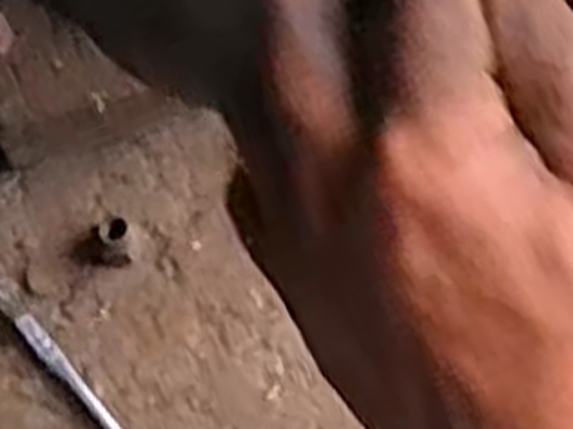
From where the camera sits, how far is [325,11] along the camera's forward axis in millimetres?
263

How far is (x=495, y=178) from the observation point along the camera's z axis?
23.0 centimetres

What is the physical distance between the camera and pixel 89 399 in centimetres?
69.6

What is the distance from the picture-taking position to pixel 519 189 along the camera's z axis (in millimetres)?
230

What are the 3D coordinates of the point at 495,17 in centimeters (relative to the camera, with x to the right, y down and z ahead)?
(4.2, -4.0, 25.3)

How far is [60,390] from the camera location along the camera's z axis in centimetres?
70.1

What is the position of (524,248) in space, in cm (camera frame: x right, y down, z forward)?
(4.4, 0.6, 22.8)

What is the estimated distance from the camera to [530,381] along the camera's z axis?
0.763 ft

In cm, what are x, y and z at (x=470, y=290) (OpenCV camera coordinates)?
(3.4, 1.4, 23.1)

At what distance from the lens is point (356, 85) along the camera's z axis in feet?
0.844

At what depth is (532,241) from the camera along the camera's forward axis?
22.8 centimetres

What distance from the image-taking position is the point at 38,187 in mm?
744
